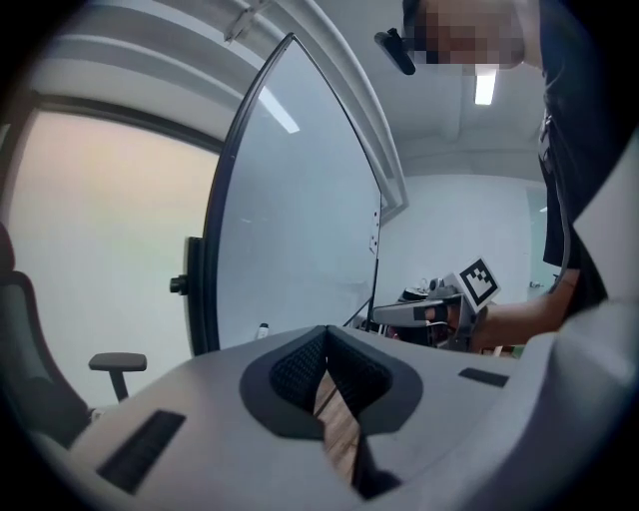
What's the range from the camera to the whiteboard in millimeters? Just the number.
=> 318
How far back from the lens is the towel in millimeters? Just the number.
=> Not in this picture.
